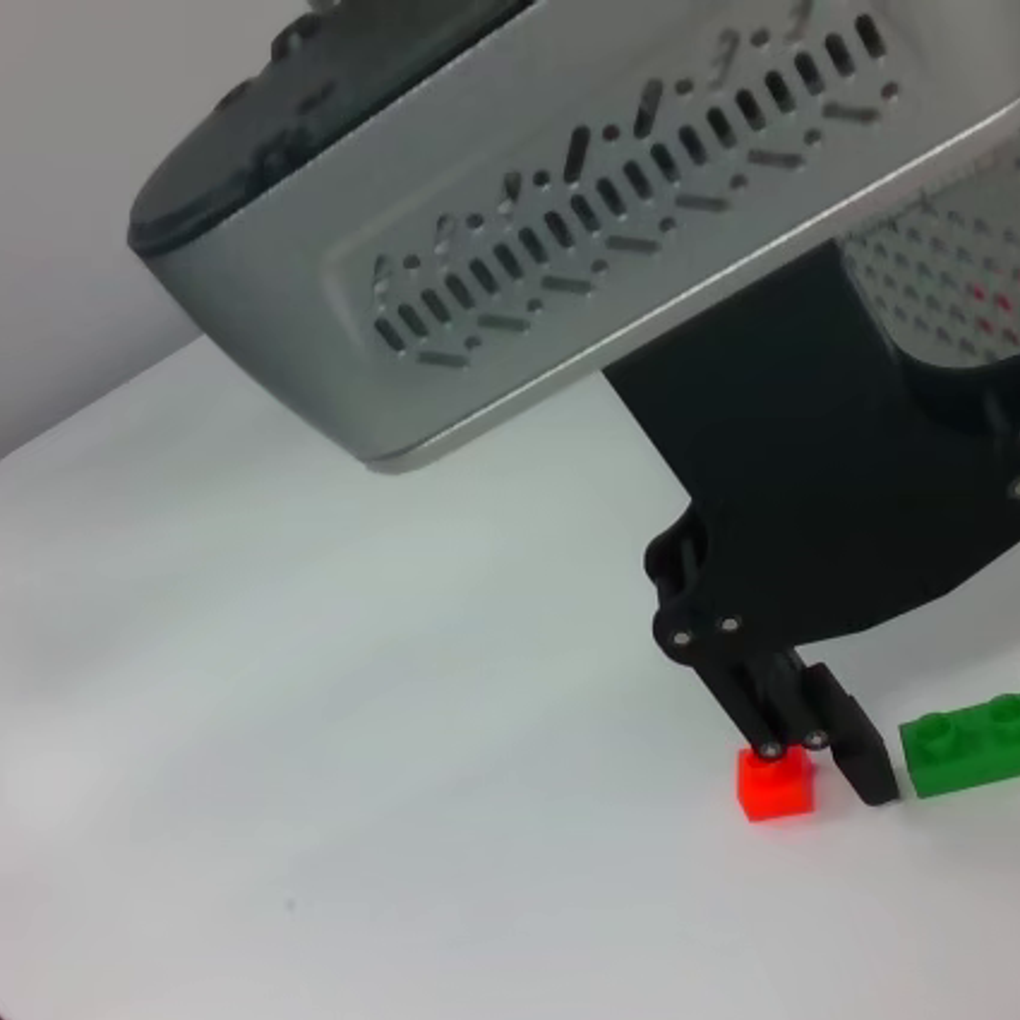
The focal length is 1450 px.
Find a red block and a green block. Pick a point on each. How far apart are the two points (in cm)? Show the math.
Red block: pixel (776, 783), depth ≈ 33.6 cm
Green block: pixel (980, 740), depth ≈ 32.1 cm
Offset in the image plane ≈ 4.3 cm
Depth offset = 33.6 - 32.1 = 1.5 cm
Straight-line distance = sqrt(offset in the image plane^2 + depth offset^2) = sqrt(4.3^2 + 1.5^2) = 4.6 cm
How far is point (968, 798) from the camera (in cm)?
32.1
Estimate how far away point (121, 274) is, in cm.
75.3
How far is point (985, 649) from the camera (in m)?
0.350
